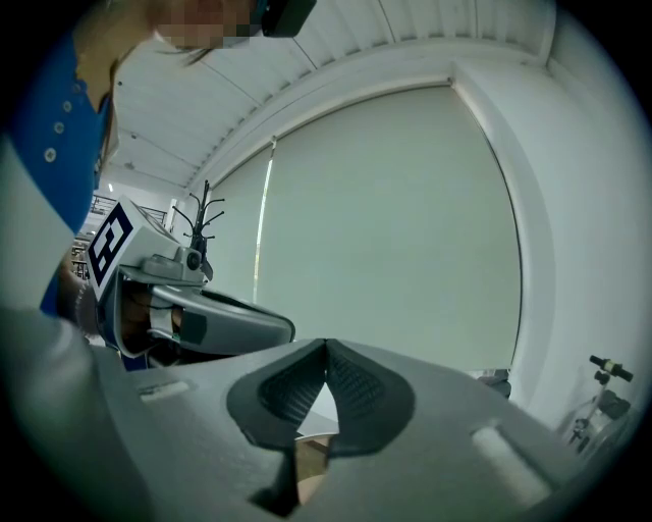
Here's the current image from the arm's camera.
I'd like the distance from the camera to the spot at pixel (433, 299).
651mm
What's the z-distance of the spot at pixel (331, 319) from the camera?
892mm
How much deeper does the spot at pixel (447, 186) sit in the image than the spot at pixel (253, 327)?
569mm
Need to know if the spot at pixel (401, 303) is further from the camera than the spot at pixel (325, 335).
No
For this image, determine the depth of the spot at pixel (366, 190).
890mm
